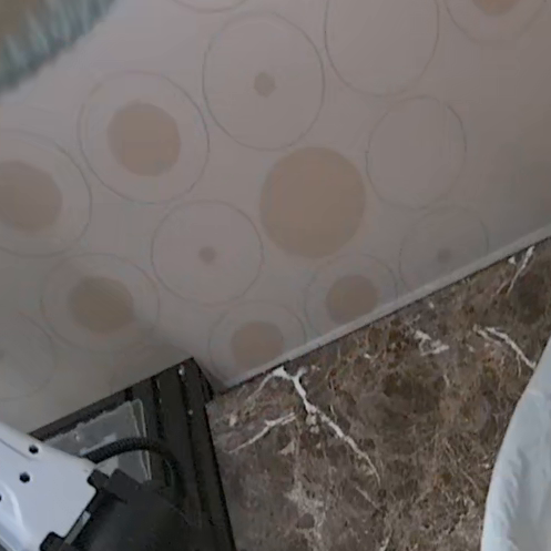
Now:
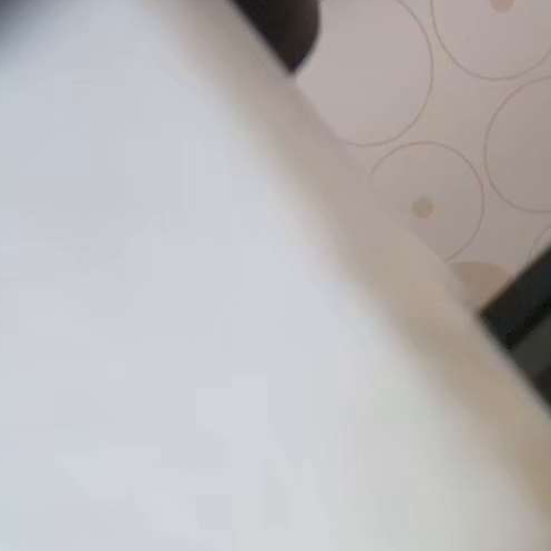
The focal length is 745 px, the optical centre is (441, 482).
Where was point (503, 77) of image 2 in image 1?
out of view
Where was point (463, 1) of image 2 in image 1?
out of view
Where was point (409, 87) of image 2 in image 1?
out of view
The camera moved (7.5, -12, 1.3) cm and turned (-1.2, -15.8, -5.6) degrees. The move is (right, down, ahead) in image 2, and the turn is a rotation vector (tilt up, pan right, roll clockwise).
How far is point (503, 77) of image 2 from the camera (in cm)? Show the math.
Same point in image 1: out of view, so can't triangulate
Estimated depth ≈ 57.0 cm
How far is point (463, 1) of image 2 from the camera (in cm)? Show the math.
Same point in image 1: out of view, so can't triangulate
Estimated depth ≈ 53.3 cm
